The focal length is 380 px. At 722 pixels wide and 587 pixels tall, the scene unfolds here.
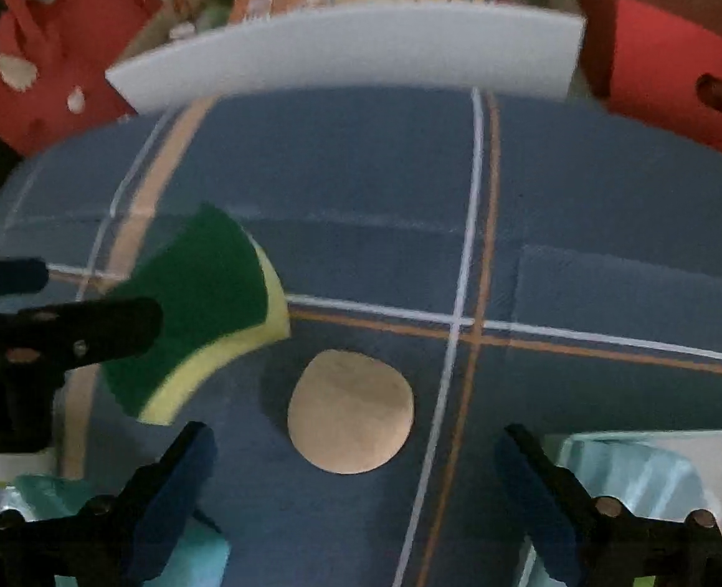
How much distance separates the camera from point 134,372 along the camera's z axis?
5.96 inches

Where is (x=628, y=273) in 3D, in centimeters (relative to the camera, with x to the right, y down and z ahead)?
(12.9, -1.2, 15.2)

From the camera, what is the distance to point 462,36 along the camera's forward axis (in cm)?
20.9

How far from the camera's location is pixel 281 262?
187mm

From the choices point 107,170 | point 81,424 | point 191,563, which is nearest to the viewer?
point 191,563

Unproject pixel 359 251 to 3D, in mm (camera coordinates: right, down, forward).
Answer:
(-1, -20, 181)

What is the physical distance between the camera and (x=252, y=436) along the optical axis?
0.159 m

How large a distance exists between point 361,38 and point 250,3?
0.511 feet

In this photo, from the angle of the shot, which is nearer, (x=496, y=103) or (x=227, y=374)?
(x=227, y=374)

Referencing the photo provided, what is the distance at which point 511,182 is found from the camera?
18.0 centimetres

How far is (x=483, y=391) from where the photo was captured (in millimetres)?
148

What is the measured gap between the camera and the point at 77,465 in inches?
6.74

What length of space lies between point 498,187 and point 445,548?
168 mm

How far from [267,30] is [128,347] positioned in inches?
9.70

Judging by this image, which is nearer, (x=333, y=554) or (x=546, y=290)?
(x=333, y=554)

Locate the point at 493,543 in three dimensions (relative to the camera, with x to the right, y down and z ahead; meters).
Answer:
(0.055, 0.100, 0.124)

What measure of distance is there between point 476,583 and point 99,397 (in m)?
0.221

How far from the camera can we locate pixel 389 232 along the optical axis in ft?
0.597

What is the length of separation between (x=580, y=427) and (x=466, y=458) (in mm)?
51

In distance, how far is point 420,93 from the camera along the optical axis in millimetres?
217

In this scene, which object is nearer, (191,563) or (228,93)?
(191,563)

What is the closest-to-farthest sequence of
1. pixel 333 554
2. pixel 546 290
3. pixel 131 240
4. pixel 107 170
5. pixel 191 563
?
1. pixel 191 563
2. pixel 333 554
3. pixel 546 290
4. pixel 131 240
5. pixel 107 170

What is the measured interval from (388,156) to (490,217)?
65mm
